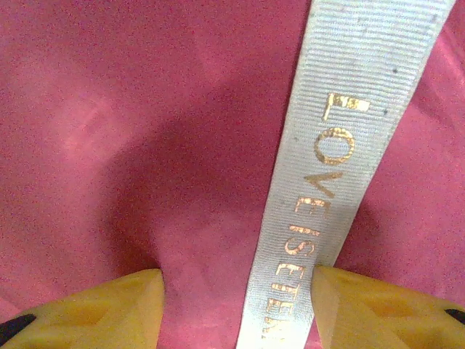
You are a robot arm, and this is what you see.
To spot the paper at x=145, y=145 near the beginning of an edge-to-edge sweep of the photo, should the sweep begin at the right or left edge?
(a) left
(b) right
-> a
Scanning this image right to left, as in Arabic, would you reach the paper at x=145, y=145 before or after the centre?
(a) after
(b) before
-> a
